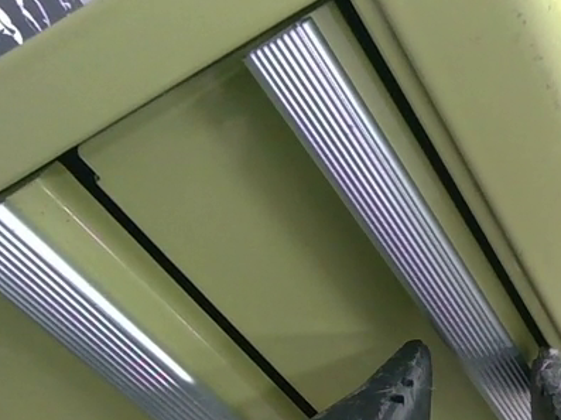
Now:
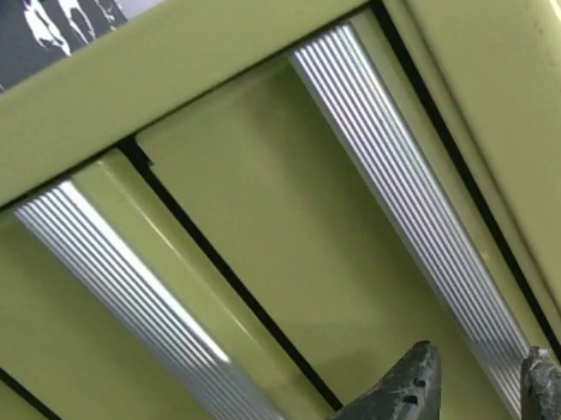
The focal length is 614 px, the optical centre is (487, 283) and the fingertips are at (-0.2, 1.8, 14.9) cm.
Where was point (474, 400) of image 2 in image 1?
[462, 406]
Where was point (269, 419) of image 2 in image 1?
out of view
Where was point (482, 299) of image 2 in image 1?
[461, 300]
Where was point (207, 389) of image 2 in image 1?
[168, 410]
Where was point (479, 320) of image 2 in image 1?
[460, 323]
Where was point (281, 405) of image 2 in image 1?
out of view
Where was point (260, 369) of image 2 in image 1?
[228, 385]
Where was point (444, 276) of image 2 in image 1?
[420, 279]
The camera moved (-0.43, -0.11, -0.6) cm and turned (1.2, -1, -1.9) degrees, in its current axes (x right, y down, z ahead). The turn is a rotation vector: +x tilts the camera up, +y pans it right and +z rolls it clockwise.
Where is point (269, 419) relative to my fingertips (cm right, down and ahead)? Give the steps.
Match in image 1: out of view, so can't triangulate
Depth ≈ 14.1 cm
Right of the camera = (x - centre x) × depth / focal length = (269 - 487) × 14.1 / 614 = -5.0 cm
Down from the camera = (y - centre y) × depth / focal length = (419 - 283) × 14.1 / 614 = 3.1 cm
Offset = (right, down, depth) - fingertips = (-5.0, 3.1, 14.1) - (-0.2, 1.8, 14.9) = (-4.8, 1.3, -0.8) cm
Would closing now pinch that exact spot? maybe
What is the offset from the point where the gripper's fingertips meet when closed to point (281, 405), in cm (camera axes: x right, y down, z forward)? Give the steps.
Match in image 1: out of view, so can't triangulate
Depth ≈ 14.1 cm
Right of the camera = (x - centre x) × depth / focal length = (281 - 487) × 14.1 / 614 = -4.7 cm
Down from the camera = (y - centre y) × depth / focal length = (405 - 283) × 14.1 / 614 = 2.8 cm
Offset = (right, down, depth) - fingertips = (-4.7, 2.8, 14.1) - (-0.2, 1.8, 14.9) = (-4.5, 1.0, -0.8) cm
Would closing now pinch that exact spot? maybe
